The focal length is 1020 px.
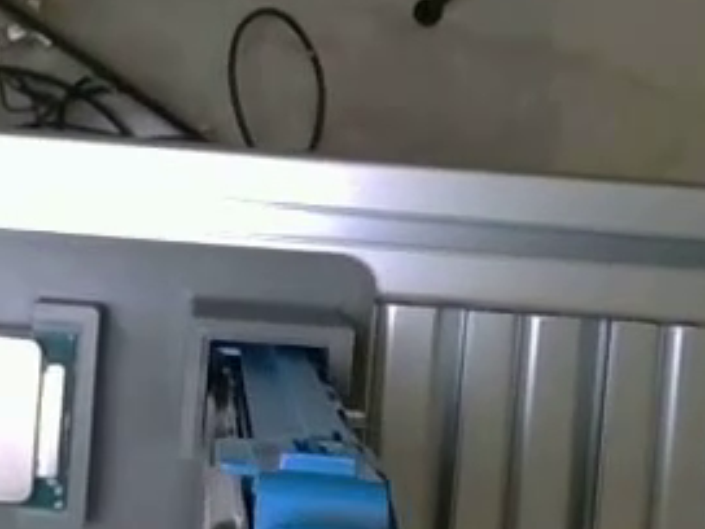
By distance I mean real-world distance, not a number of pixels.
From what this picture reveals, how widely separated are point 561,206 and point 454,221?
0.029 meters

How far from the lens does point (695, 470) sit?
0.297 metres

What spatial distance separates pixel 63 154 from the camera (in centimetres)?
26.7

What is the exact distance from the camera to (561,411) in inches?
11.45

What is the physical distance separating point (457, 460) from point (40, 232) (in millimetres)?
129

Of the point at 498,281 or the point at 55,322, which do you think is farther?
the point at 498,281

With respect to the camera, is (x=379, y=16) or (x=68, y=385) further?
(x=379, y=16)

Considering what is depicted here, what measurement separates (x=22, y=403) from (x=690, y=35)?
105.2 cm

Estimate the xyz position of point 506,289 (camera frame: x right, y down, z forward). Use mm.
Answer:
(41, 6, 285)

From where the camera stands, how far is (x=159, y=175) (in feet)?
0.889

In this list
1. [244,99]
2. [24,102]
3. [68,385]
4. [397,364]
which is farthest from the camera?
[244,99]

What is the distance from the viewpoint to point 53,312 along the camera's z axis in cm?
25.7

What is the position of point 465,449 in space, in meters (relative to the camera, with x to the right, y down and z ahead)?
(0.030, 0.050, 0.288)

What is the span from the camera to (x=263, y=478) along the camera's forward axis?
0.125 metres

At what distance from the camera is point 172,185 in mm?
272

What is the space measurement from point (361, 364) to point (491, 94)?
0.896 meters

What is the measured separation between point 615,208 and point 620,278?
0.019 meters

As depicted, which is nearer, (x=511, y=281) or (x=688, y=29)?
(x=511, y=281)

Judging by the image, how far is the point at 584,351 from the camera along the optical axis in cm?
29.1

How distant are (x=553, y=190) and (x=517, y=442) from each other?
70 mm

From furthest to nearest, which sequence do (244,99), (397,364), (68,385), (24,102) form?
1. (244,99)
2. (24,102)
3. (397,364)
4. (68,385)

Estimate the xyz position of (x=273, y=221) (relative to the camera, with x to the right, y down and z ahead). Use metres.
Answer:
(-0.022, -0.012, 0.276)

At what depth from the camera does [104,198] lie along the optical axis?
0.884ft
